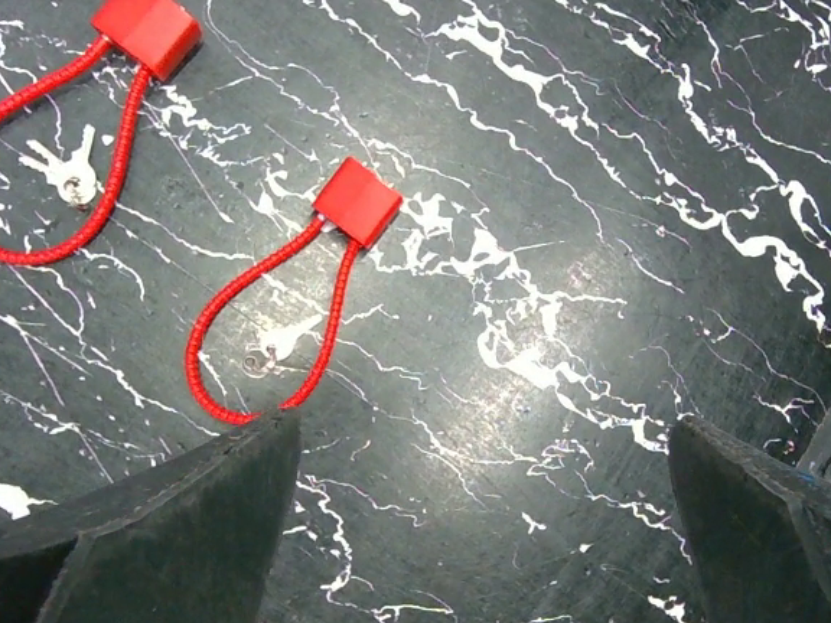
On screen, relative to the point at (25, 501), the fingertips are higher.
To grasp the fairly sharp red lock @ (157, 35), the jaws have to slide left.
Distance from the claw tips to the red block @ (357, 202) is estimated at 18 cm.
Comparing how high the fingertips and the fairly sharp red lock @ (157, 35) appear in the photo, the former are lower.
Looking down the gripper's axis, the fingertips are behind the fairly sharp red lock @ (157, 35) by 20 cm.
